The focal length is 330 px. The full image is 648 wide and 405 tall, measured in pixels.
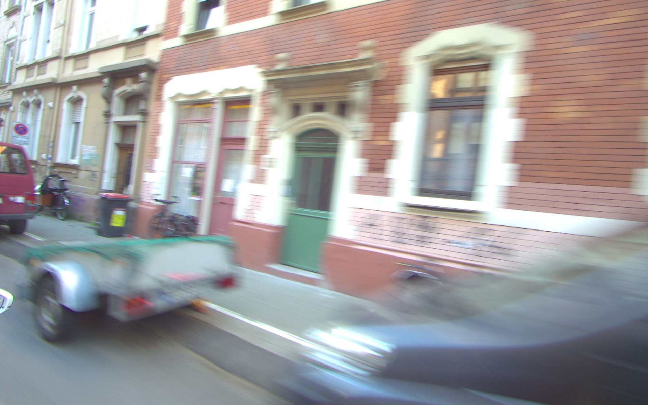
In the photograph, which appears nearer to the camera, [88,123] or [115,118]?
[115,118]

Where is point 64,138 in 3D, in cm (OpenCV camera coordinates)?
(-922, -250, 1178)

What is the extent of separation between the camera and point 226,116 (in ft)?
26.3

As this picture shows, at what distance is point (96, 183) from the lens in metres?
10.3

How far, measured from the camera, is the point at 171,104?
28.8ft

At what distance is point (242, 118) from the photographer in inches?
307

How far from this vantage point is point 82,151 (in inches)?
431

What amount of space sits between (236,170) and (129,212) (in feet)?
11.4

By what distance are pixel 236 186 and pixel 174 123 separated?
2654 millimetres

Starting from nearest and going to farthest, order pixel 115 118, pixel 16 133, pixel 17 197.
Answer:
pixel 17 197 < pixel 115 118 < pixel 16 133

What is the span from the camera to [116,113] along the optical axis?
1015 centimetres

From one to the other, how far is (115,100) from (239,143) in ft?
17.3

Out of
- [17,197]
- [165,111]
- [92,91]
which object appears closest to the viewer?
[17,197]

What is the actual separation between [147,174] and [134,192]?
2.20 ft

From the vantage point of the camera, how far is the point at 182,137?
361 inches

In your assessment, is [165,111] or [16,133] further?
[16,133]

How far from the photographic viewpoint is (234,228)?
279 inches

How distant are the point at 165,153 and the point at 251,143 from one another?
314 cm

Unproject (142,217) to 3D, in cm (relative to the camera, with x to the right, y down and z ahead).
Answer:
(-487, 16, 885)

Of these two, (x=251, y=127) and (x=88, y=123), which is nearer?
(x=251, y=127)

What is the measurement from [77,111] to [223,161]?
301 inches

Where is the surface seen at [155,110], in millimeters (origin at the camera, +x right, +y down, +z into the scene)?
(-4581, -2633, 8983)

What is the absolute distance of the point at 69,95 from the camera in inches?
458
